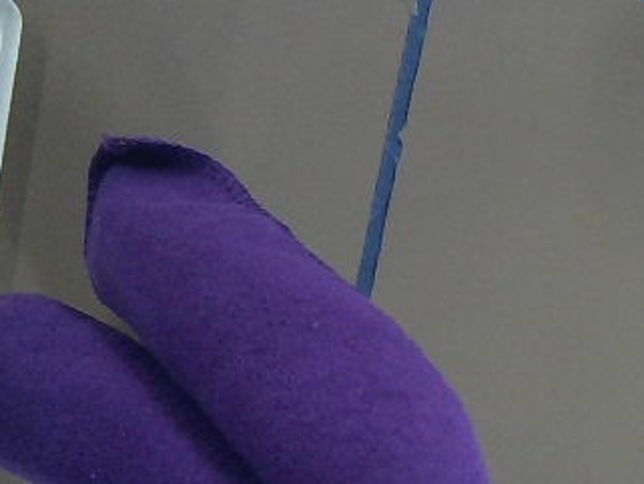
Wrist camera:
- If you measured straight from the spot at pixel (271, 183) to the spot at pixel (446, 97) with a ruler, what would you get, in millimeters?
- 98 millimeters.
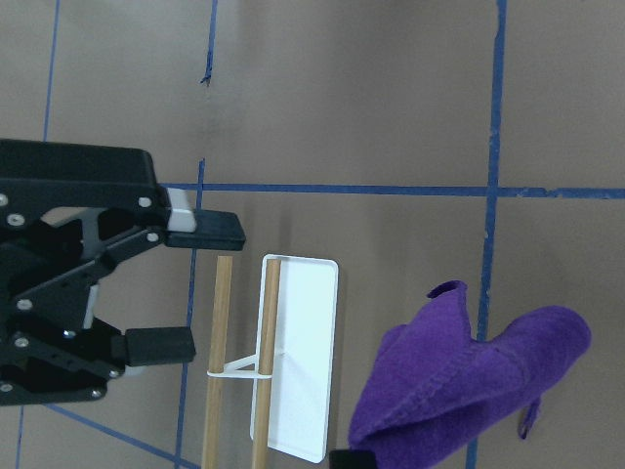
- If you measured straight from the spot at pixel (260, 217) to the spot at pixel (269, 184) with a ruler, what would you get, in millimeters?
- 46 millimeters.
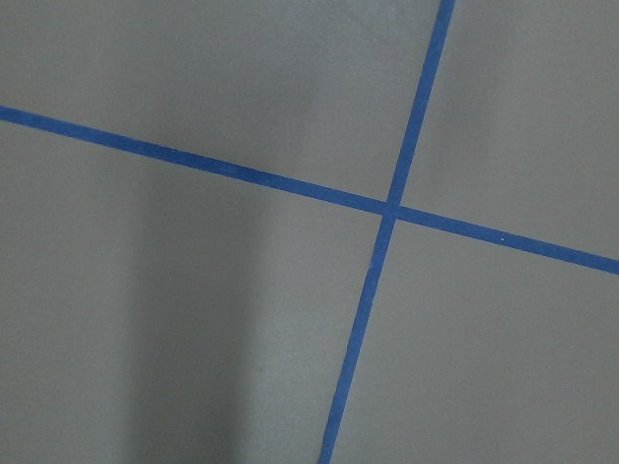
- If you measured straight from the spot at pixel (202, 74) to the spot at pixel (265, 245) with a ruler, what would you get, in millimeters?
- 129 millimeters.
